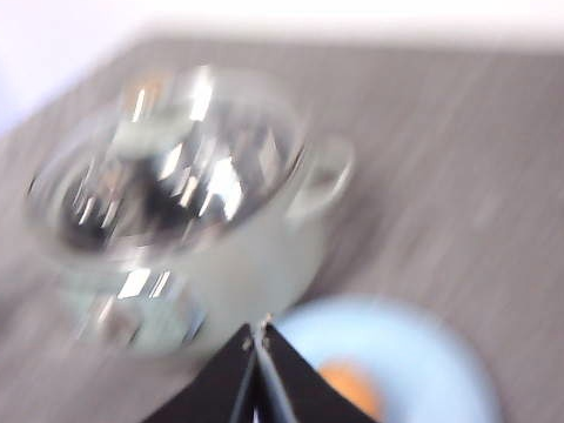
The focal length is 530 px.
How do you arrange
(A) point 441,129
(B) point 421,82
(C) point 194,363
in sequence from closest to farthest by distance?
1. (C) point 194,363
2. (A) point 441,129
3. (B) point 421,82

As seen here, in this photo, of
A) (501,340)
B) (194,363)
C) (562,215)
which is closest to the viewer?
(501,340)

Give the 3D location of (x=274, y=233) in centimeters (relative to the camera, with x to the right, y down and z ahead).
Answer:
(-0.6, 1.7, 40.4)

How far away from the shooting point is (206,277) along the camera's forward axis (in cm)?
38.4

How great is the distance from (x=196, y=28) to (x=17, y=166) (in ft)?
1.509

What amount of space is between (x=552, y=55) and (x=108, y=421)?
0.675 metres

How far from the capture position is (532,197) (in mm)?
528

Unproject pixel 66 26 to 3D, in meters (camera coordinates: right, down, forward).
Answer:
(-0.427, -0.366, 1.052)

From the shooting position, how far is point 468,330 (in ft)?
1.407

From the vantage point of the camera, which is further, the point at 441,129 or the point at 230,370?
the point at 441,129

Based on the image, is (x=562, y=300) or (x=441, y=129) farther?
(x=441, y=129)

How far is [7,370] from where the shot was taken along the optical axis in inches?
19.10

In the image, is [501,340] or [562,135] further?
[562,135]

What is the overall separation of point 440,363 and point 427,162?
270mm

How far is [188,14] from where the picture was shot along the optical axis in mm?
1056

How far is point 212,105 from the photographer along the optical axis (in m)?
0.508

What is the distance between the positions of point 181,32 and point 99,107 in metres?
0.276

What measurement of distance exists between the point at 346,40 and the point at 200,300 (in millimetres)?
609

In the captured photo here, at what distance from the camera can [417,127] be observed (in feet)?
2.158

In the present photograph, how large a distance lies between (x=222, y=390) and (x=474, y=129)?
601mm

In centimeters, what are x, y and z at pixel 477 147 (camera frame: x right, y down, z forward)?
(21.7, -7.1, 60.6)

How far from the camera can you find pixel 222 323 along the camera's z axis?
41.3 centimetres

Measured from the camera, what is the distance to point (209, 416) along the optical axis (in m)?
0.084
